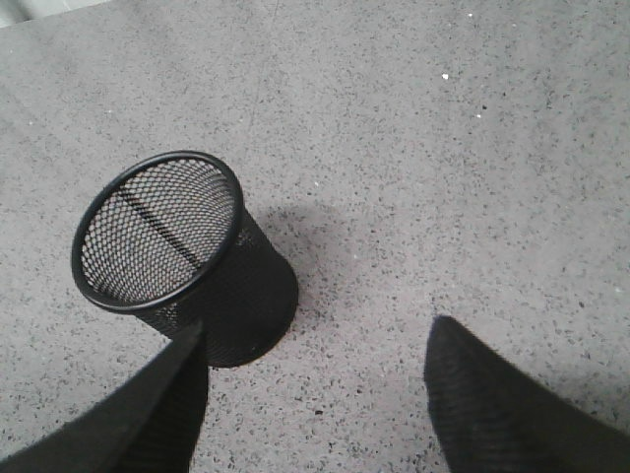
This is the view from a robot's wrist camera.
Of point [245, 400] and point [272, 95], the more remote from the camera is point [272, 95].
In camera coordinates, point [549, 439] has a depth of 6.6 centimeters.
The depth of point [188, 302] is 21.3 centimeters.
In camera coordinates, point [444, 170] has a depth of 31.6 centimeters.
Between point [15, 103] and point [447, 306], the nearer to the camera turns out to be point [447, 306].
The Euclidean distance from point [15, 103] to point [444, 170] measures 46.6 centimeters.
